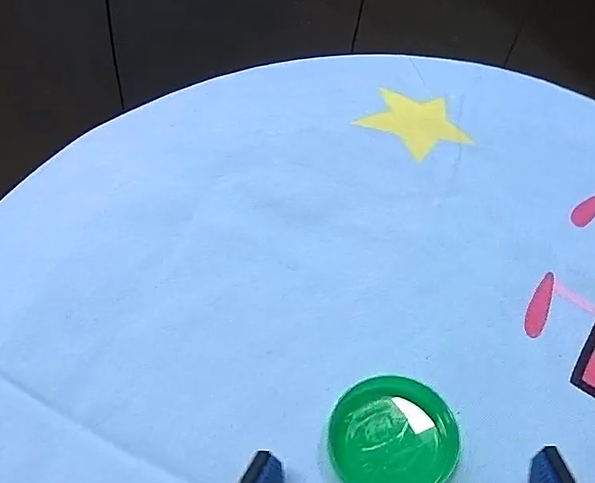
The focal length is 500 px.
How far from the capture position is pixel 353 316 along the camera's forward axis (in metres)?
0.16

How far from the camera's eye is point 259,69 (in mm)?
242

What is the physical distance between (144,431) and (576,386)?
0.14 m

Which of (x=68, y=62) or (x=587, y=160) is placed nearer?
(x=587, y=160)

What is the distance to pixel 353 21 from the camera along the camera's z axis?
668mm

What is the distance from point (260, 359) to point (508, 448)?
0.08m

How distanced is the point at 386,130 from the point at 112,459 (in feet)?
0.56

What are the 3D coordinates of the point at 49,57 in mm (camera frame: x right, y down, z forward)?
(-309, -233, 517)

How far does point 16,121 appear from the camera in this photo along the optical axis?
1.820 feet

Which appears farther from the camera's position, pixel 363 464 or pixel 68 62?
pixel 68 62

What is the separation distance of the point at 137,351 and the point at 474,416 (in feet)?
0.35

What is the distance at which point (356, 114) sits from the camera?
0.725 ft

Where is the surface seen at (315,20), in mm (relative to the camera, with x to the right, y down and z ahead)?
(10, -312, 647)

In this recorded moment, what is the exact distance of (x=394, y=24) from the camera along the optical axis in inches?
27.49

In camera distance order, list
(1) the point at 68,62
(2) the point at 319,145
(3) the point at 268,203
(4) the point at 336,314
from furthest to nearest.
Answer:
(1) the point at 68,62
(2) the point at 319,145
(3) the point at 268,203
(4) the point at 336,314

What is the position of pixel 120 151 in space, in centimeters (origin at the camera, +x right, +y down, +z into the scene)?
(-7.7, -4.1, 20.3)

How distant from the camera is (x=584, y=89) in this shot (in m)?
1.01

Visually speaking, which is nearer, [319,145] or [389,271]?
[389,271]

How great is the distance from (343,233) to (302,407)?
6.7 cm

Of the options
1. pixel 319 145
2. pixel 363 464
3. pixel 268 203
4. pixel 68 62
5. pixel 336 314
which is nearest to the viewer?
pixel 363 464

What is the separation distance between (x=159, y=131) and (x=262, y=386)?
0.13 m

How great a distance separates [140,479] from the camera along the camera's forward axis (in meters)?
0.12

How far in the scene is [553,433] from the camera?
0.13 meters
